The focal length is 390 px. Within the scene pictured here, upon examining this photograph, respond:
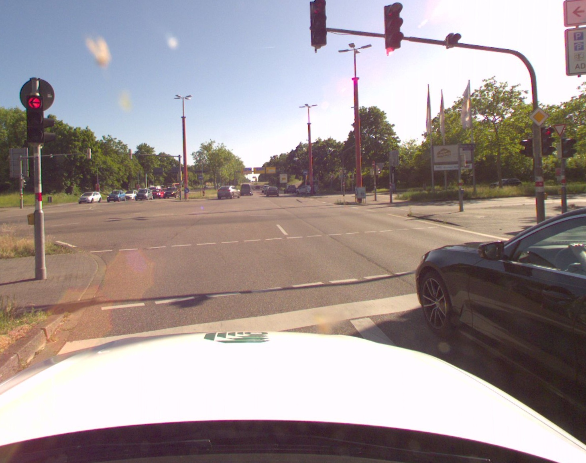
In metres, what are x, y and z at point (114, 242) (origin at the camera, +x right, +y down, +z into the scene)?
(-5.25, 0.35, 10.82)

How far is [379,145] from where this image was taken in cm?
6403

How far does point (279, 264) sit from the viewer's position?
7797 millimetres

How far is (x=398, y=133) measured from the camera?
223ft

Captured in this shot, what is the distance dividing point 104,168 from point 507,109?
6417 centimetres

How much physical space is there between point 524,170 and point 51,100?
279 ft

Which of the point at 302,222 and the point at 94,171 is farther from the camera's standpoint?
the point at 94,171

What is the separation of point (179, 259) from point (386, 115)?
210 ft

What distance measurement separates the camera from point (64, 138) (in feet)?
190

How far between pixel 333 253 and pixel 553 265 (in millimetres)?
6130

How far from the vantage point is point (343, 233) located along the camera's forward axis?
12997mm

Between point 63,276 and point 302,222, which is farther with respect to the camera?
point 302,222

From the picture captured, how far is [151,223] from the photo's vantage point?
53.0ft

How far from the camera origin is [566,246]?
132 inches

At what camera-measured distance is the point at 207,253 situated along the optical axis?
905 cm

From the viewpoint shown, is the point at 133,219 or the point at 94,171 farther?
the point at 94,171

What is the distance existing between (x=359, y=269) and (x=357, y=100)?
27.3 m

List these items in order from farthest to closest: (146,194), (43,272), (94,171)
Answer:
1. (94,171)
2. (146,194)
3. (43,272)

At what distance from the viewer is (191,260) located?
8.16 meters

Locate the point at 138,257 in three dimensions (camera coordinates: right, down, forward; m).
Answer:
(-3.57, 0.60, 8.59)

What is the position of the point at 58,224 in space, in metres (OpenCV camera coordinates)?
(-10.67, -0.25, 16.28)

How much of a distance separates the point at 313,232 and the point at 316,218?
5035 mm

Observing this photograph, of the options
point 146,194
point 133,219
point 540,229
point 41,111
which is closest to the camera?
point 540,229
